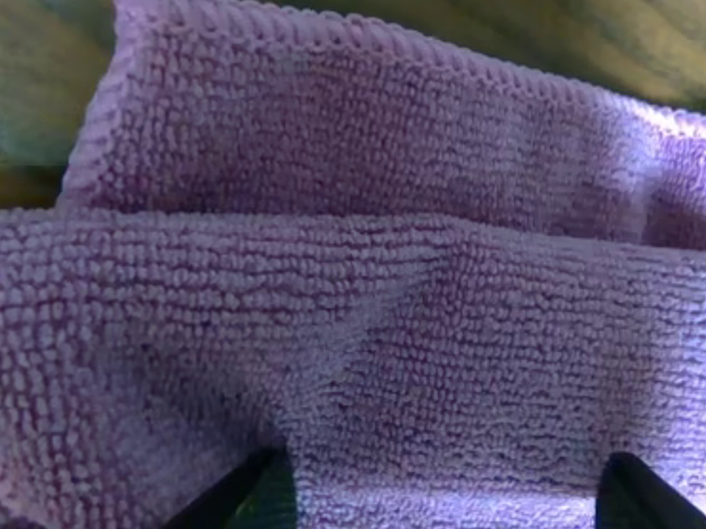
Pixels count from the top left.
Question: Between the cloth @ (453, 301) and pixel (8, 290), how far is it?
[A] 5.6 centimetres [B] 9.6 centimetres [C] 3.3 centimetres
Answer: [A]

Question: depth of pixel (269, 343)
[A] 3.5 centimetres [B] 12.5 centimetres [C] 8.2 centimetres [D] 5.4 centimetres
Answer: [C]

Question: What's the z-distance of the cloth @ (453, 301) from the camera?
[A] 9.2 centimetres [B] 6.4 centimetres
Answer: [A]

